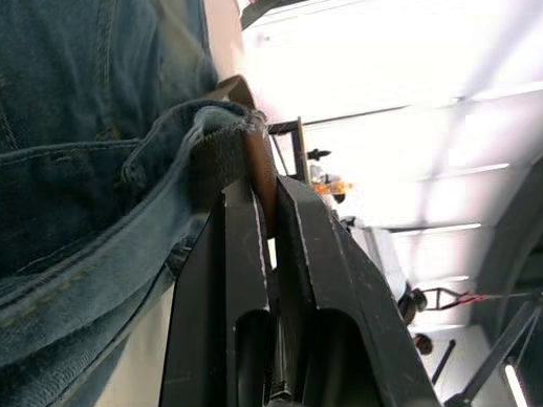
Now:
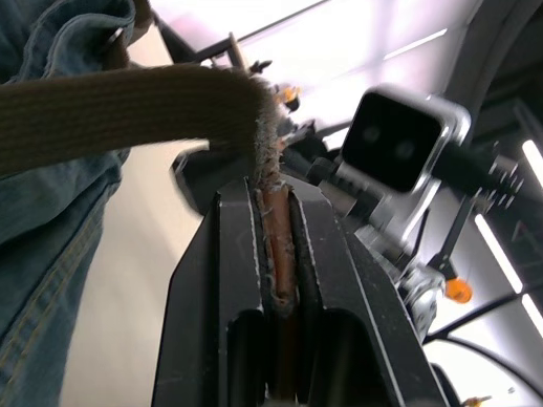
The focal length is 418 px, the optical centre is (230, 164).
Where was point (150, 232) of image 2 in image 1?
hidden
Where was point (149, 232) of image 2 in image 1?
hidden
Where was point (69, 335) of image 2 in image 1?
hidden
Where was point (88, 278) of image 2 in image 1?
hidden
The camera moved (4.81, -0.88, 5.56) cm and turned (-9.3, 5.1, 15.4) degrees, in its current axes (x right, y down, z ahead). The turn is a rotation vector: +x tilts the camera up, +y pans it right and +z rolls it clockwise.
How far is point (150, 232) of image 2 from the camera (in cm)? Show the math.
In image 1: hidden, so can't triangulate
Estimated depth ~ 34.0 cm
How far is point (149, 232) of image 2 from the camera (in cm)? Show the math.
In image 1: hidden, so can't triangulate
Estimated depth ~ 33.8 cm
